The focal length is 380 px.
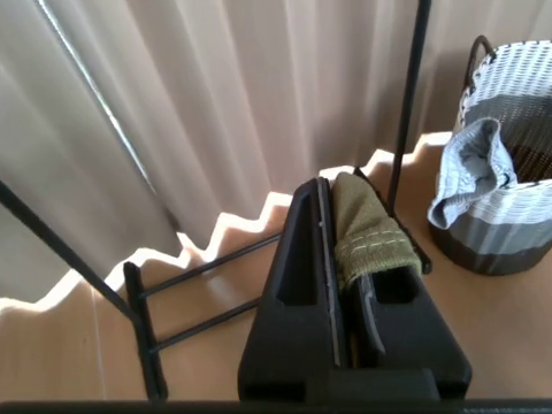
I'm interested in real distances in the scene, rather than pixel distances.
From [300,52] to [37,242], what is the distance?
765 mm

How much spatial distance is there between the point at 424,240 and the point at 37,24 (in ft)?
3.218

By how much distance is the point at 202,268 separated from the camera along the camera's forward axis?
1.090m

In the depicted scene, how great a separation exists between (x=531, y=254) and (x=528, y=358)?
0.242 metres

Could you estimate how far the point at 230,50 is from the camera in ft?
2.619

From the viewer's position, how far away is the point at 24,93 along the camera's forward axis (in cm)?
71.0

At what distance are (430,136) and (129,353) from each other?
3.607ft

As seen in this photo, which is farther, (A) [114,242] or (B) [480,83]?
(A) [114,242]

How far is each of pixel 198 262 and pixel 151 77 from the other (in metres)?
0.555

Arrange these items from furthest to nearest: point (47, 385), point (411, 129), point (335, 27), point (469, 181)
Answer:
point (411, 129), point (47, 385), point (335, 27), point (469, 181)

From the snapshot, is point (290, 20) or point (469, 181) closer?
point (469, 181)

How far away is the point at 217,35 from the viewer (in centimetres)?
74.9

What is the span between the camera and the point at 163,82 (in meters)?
0.773

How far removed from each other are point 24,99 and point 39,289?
568mm

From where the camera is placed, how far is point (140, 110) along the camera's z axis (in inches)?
29.75

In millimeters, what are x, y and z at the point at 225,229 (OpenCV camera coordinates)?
(-151, 68, 1169)

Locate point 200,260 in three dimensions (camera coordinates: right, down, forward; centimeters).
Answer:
(-21.8, 15.5, 111.8)

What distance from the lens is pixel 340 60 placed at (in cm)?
91.5

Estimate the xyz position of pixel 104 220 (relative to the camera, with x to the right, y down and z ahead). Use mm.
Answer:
(-435, 33, 988)

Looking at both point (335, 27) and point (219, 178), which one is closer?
point (335, 27)

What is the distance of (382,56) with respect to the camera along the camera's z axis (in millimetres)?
908

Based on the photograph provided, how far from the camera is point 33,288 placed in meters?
1.047

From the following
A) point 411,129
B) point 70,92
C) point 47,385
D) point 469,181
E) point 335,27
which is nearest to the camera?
point 469,181
